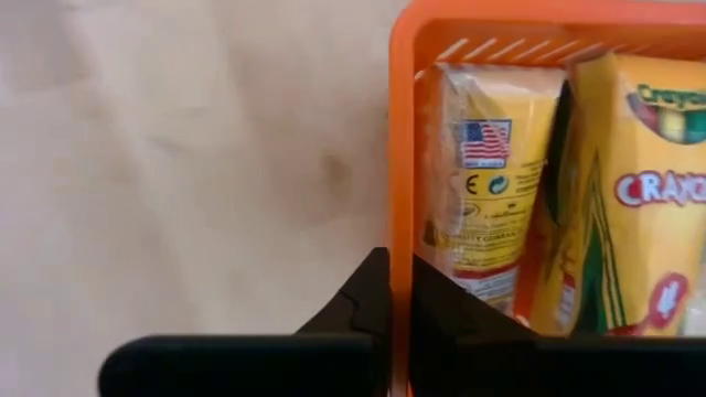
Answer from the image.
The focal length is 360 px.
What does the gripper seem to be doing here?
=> It seems to be gripping the edge of a plastic basket, perhaps to move it.
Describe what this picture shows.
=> A dark gripper is at the edge of an orange plastic basket holding a Crayola crayon box and a yellow package, on a pale, blurry surface.
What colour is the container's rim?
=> Orange
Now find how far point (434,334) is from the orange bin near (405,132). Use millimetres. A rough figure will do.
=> Roughly 40 millimeters
